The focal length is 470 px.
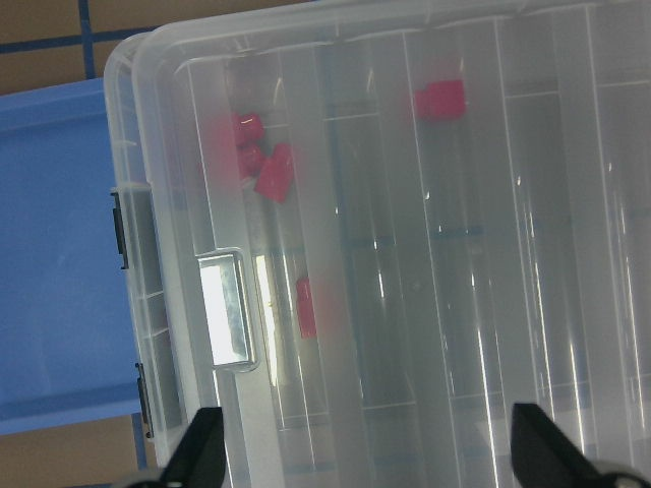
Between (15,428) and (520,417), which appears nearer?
(520,417)

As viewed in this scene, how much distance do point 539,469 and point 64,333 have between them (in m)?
0.49

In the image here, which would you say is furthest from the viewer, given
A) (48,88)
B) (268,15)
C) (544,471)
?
(48,88)

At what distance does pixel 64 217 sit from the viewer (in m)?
0.48

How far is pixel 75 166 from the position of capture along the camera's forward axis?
0.48m

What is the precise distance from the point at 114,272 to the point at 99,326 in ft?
0.19

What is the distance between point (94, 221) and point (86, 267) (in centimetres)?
4.9

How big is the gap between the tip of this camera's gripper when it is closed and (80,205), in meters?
0.43

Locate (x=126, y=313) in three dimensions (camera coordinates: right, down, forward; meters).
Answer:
(-0.208, 0.070, 0.487)

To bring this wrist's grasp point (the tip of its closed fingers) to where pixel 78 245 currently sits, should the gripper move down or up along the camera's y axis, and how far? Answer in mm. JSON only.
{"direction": "up", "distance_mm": 58}

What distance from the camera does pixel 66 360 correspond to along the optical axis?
1.607 ft

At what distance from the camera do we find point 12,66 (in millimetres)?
474

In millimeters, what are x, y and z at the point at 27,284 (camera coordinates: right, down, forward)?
(-310, 39, 486)

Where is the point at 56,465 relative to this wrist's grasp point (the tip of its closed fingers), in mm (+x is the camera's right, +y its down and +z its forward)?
(-300, 174, 336)

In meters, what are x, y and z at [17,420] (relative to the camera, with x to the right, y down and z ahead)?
(-0.313, 0.176, 0.473)

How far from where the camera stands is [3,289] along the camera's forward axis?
0.49 m

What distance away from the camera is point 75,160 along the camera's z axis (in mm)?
479

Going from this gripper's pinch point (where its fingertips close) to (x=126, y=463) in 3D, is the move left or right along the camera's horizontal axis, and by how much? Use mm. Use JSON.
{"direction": "left", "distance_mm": 225}

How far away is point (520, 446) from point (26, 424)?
506 millimetres

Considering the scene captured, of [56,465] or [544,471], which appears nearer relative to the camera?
[544,471]

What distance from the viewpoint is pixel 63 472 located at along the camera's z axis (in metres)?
0.50

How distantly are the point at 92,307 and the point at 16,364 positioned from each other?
3.98 inches

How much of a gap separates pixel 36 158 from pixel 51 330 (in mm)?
178

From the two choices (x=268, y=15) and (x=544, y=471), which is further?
(x=268, y=15)

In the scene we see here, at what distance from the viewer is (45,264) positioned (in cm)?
48.5

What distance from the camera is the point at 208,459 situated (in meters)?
0.13

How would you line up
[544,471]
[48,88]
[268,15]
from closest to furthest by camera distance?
1. [544,471]
2. [268,15]
3. [48,88]
